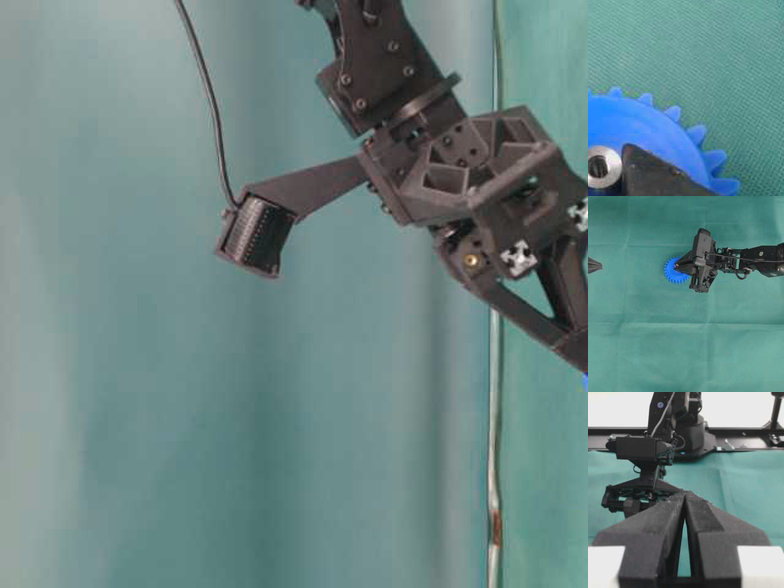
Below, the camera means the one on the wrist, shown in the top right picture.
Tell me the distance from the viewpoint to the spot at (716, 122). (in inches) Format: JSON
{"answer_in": 9}
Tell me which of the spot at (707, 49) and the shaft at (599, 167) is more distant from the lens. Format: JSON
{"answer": "spot at (707, 49)"}
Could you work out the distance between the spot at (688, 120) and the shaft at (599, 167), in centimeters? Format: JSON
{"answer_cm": 9}
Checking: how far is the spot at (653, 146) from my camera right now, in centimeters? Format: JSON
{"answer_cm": 18}
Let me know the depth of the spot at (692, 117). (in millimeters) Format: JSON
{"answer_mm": 229}
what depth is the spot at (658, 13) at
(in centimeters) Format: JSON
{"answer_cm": 25}
